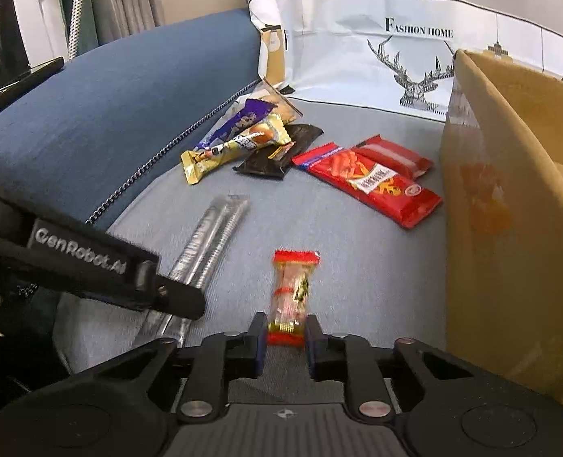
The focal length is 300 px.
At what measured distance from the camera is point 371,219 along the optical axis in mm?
243

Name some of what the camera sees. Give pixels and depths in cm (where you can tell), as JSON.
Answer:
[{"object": "small red-ended candy bar", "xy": [291, 292]}, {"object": "open cardboard box", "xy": [532, 205]}, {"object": "printed white cloth", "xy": [391, 47], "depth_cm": 44.8}]

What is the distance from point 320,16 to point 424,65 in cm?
20.8

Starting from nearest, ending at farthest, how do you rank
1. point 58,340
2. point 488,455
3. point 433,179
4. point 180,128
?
point 488,455
point 58,340
point 433,179
point 180,128

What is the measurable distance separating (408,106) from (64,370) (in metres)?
0.496

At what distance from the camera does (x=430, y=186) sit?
0.265m

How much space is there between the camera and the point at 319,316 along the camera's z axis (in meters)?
0.191

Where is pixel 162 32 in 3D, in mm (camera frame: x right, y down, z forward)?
(-184, -306, 368)

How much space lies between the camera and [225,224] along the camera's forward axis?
248 mm

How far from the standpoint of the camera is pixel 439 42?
41.4cm

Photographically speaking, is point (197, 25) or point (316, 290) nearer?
point (316, 290)

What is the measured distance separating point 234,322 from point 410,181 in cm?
19.6

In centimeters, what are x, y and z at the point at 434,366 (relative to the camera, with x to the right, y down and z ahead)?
(4.4, 3.9, 7.2)

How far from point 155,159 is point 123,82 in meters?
0.113

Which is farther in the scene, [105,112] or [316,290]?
[105,112]

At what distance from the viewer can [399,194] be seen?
24.9 cm

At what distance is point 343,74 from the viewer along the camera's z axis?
18.07 inches

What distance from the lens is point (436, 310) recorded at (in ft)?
0.592
